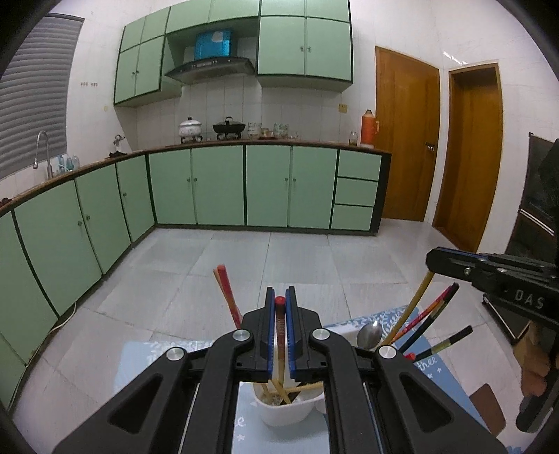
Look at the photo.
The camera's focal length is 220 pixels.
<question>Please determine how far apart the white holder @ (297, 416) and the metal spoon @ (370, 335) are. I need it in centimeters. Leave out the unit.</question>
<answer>13</answer>
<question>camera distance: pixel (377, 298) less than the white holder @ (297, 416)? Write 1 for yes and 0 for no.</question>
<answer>0</answer>
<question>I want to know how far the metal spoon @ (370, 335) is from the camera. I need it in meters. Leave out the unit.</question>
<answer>0.22</answer>
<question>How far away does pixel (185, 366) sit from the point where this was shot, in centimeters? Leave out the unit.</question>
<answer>6</answer>
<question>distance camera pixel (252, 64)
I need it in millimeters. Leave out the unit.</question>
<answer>1554</answer>
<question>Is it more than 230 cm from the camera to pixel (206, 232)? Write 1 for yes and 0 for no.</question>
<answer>0</answer>
